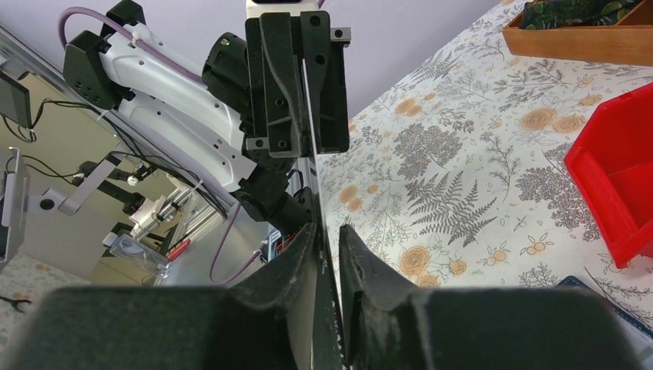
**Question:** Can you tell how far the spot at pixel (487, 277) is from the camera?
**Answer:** It's about 32.9cm away.

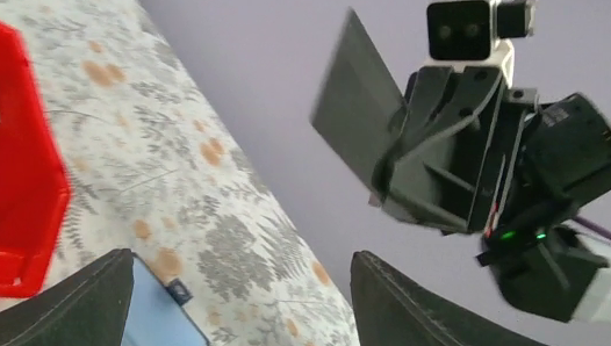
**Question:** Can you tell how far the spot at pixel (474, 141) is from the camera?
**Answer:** It's about 31.0cm away.

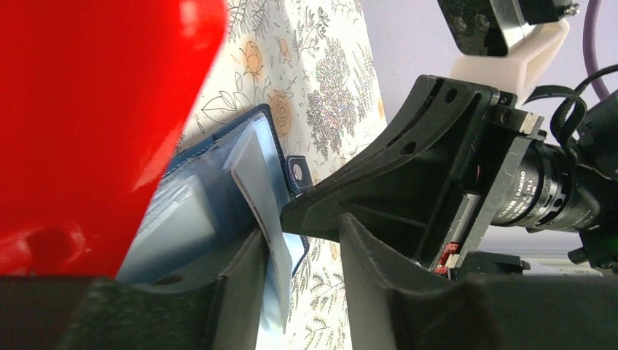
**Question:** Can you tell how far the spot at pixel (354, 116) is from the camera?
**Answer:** It's about 36.7cm away.

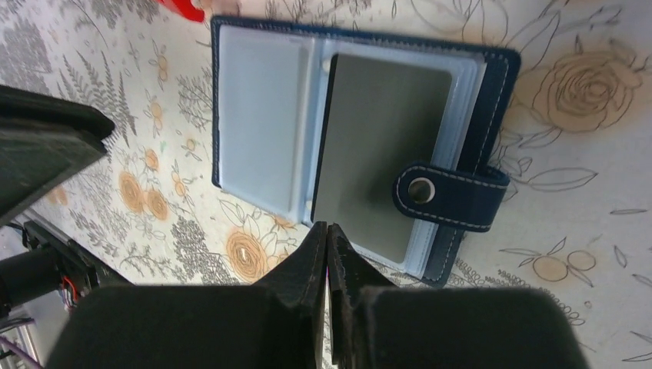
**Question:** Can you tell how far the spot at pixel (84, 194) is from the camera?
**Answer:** It's about 36.2cm away.

